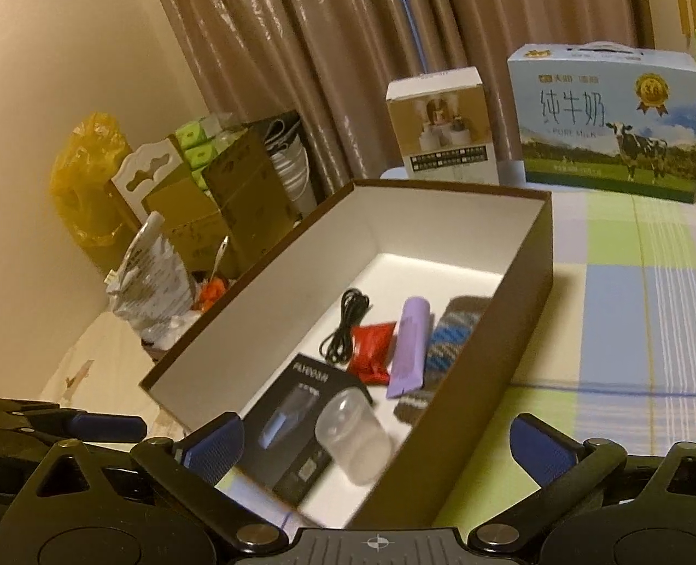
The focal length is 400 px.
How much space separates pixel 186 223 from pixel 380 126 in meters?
0.88

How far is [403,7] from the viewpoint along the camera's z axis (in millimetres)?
1168

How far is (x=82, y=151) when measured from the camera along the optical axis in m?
1.18

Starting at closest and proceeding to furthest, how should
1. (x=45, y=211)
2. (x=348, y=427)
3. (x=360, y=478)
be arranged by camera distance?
(x=348, y=427), (x=360, y=478), (x=45, y=211)

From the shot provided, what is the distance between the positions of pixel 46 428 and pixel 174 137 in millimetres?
1421

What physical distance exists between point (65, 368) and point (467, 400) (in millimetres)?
1534

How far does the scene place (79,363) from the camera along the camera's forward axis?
1.23 meters

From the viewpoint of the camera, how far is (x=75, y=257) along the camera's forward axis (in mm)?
1347

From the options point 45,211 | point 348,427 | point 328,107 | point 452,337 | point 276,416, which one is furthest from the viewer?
point 328,107

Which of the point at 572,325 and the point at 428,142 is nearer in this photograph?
the point at 572,325

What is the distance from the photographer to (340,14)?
4.229 ft

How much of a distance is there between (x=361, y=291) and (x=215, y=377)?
0.687 feet

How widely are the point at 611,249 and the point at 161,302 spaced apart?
106.0cm

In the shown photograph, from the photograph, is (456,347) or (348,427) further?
(456,347)

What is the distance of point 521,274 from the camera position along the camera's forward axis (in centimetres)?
30.5

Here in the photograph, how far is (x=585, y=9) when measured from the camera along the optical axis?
963 mm

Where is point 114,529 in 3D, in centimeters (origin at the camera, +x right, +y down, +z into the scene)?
(-3.9, 3.9, 5.0)

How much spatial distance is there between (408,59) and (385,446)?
1.37 meters

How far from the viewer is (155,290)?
3.476 feet

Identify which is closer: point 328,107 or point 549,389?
point 549,389

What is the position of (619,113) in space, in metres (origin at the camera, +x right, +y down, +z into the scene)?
(0.351, -0.235, 0.422)

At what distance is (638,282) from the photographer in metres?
0.37

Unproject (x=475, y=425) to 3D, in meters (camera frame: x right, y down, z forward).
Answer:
(0.098, 0.110, 0.291)
